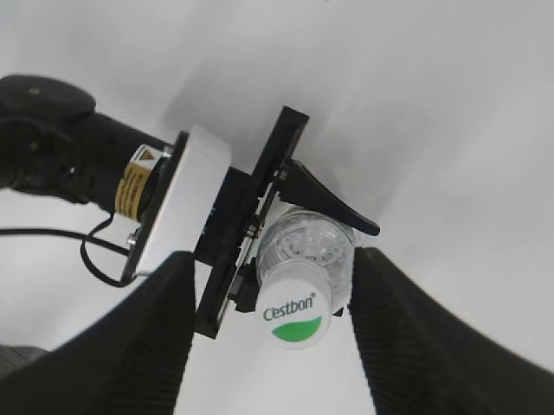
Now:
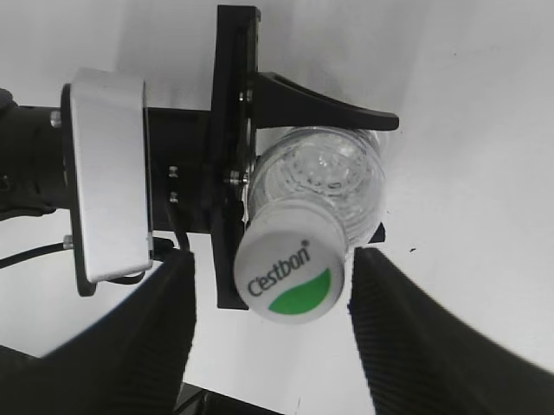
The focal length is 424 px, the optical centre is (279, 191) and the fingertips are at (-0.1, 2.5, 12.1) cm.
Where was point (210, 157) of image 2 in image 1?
[240, 210]
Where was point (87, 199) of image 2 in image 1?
[165, 214]
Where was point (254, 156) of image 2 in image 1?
[266, 220]
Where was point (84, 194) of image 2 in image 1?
[164, 210]
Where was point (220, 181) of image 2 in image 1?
[240, 229]
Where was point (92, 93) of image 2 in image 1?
[201, 146]
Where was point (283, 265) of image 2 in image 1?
[293, 305]
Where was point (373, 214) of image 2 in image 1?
[344, 292]
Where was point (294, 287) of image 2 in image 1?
[294, 322]
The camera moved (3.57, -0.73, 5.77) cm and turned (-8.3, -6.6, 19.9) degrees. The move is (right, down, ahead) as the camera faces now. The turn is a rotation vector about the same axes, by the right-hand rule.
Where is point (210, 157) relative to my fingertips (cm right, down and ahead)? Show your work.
Match in image 1: (240, 210)
Lens distortion: small
Corrected for the turn = (240, 210) rotated by (8.3, 6.6, -19.9) degrees = (286, 153)
Shift in x = 286 - 210 = 76 px
Pixels from centre = 286 - 279 = 7 px
Depth = (focal length * move right - pixels from centre * move ahead) / shift = (424 * 3.57 - 7 * 5.77) / 76 = (1513.68 - 40.39) / 76 = 1473.29 / 76 = 19.4 cm
Right of the camera = (x - centre x) * depth / focal length = (210 - 279) * 19.4 / 424 = -3.2 cm
Down from the camera = (y - centre y) * depth / focal length = (157 - 191) * 19.4 / 424 = -1.6 cm
From the fingertips = (right, down, depth) - fingertips = (-3.2, -1.6, 19.4) - (-0.1, 2.5, 12.1) = (-3.1, -4.1, 7.3) cm
Would the fingertips close on that exact spot? no
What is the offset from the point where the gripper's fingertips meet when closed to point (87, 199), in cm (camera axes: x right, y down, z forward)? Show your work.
Match in image 1: (165, 214)
Lens distortion: small
Corrected for the turn = (165, 214) rotated by (8.3, 6.6, -19.9) degrees = (219, 182)
Shift in x = 219 - 87 = 132 px
Pixels from centre = 219 - 279 = -60 px
Depth = (focal length * move right - pixels from centre * move ahead) / shift = (424 * 3.57 - (-60) * 5.77) / 132 = (1513.68 - (-346.2)) / 132 = 1859.88 / 132 = 14.1 cm
Right of the camera = (x - centre x) * depth / focal length = (87 - 279) * 14.1 / 424 = -6.4 cm
Down from the camera = (y - centre y) * depth / focal length = (199 - 191) * 14.1 / 424 = 0.3 cm
From the fingertips = (right, down, depth) - fingertips = (-6.4, 0.3, 14.1) - (-0.1, 2.5, 12.1) = (-6.3, -2.2, 2.0) cm
Would the fingertips close on that exact spot? no
